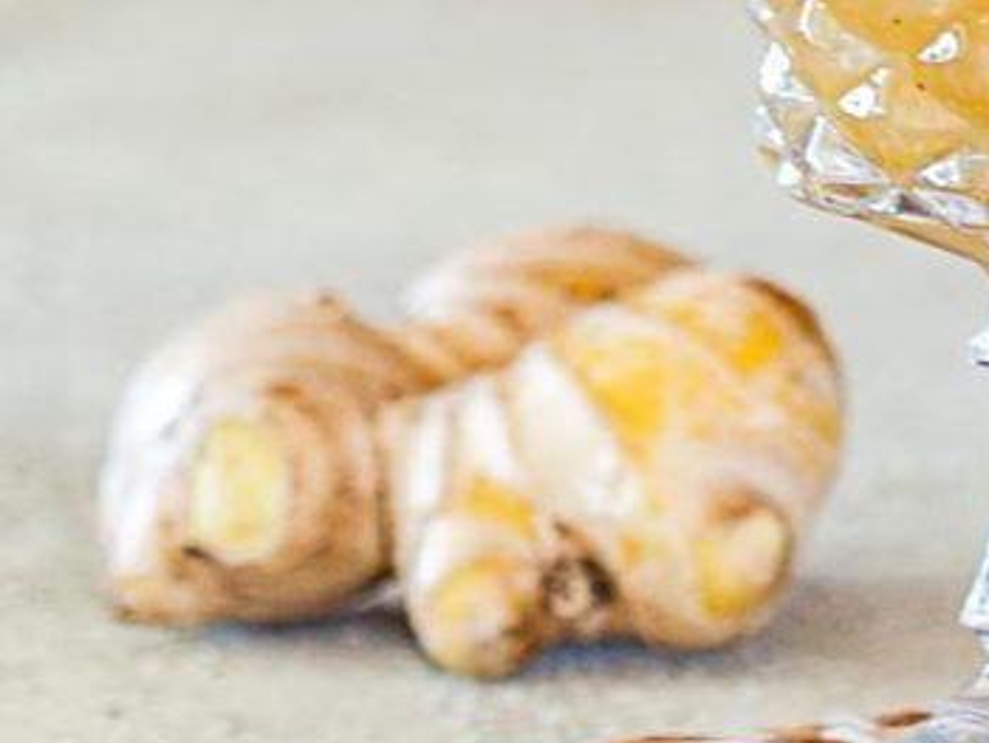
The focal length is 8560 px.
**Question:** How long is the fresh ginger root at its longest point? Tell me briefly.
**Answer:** 56 mm end to end.

